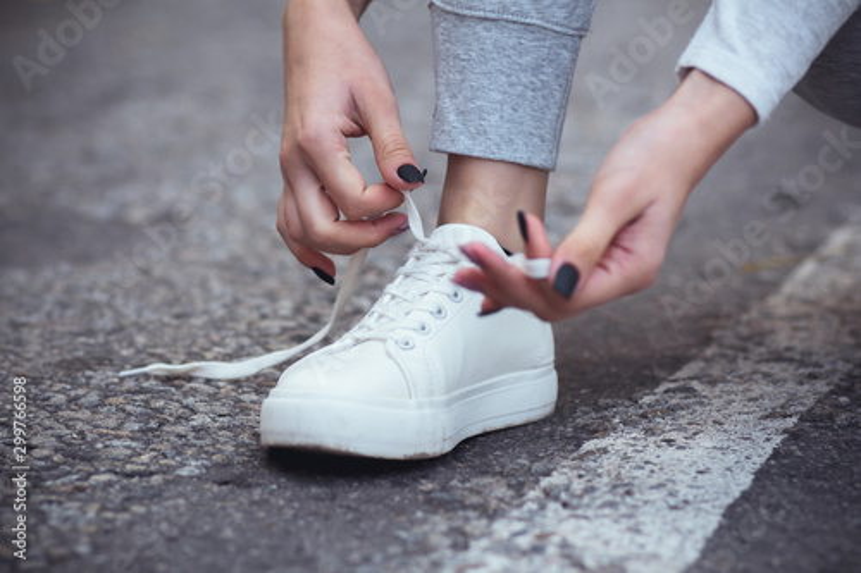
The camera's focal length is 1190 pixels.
depth reading for the spot at [706, 152]: 71 cm
distance between the white sneaker at [419, 367] and the shoe sole at [405, 417]: 4 cm
Euclidean distance the spot at [653, 210] to the spot at [796, 436]: 22 cm
